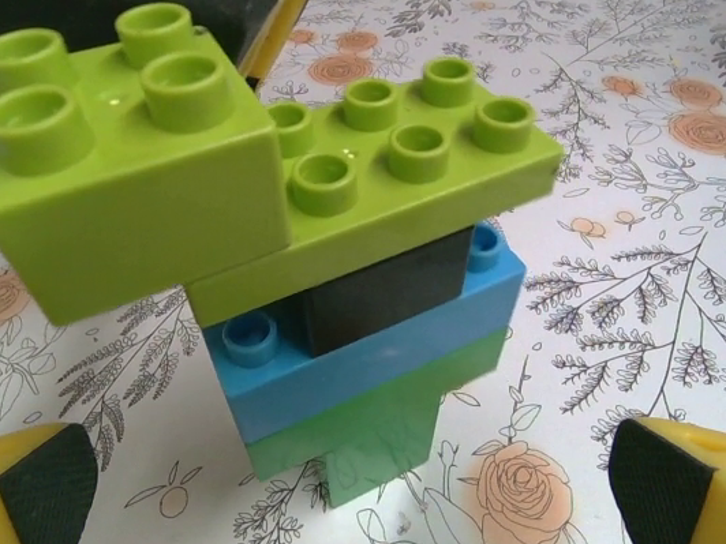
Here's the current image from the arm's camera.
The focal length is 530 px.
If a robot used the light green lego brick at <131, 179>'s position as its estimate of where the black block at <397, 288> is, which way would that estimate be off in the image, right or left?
left
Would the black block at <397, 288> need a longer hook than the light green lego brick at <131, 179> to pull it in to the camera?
yes
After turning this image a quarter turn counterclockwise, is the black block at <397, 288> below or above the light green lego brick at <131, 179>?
above
